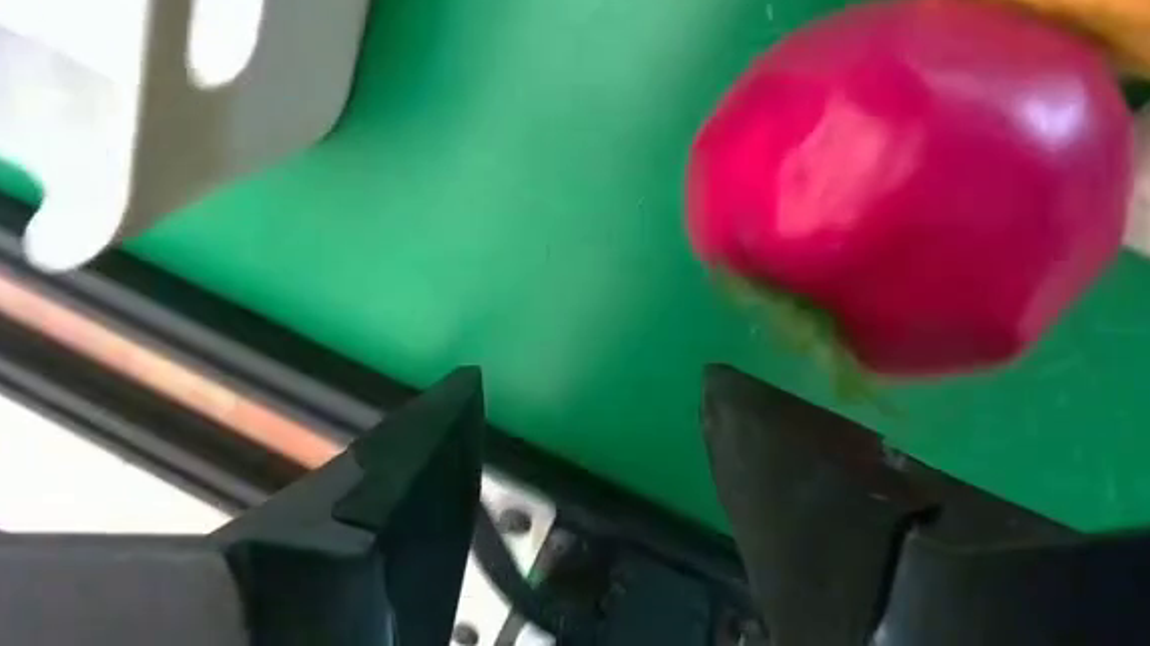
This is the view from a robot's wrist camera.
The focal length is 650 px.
gripper aperture needed for the red fruit? Answer in cm. Tell me briefly.
6.3 cm
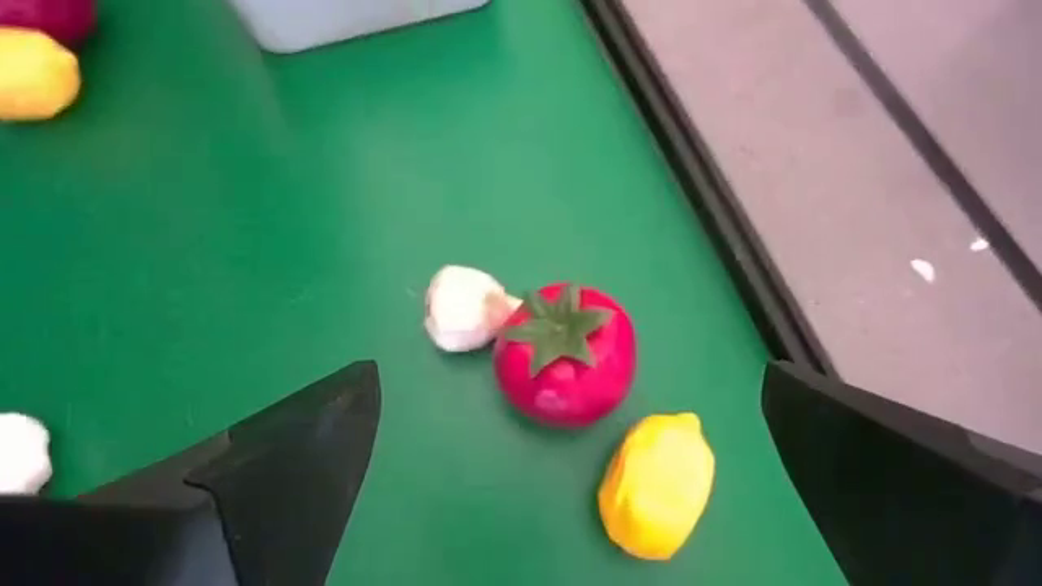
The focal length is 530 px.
gripper aperture needed for the yellow fruit? Answer in cm. Tell me briefly.
4.7 cm
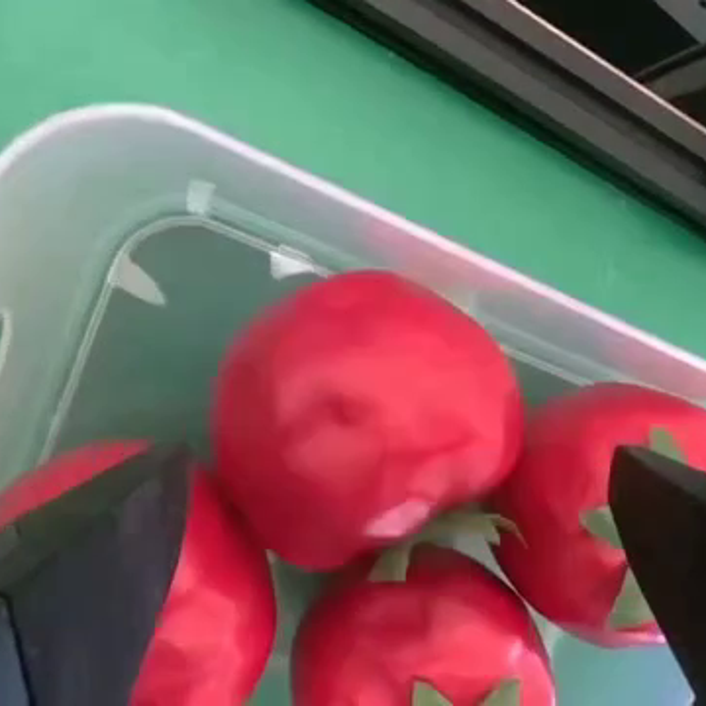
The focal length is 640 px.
gripper aperture needed for the red fruits? Answer in cm. Tell me briefly.
6.3 cm
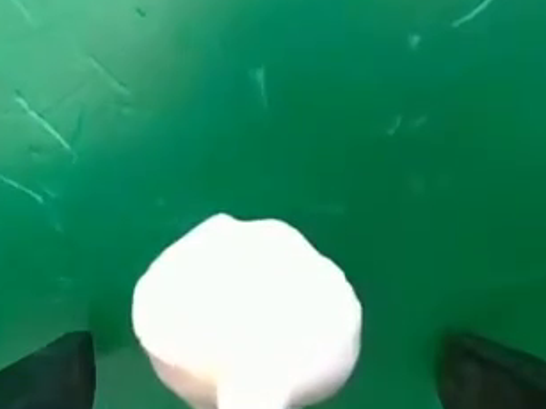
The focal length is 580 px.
gripper aperture needed for the whitish garlic bulb? Answer in cm. Tell me briefly.
3.4 cm
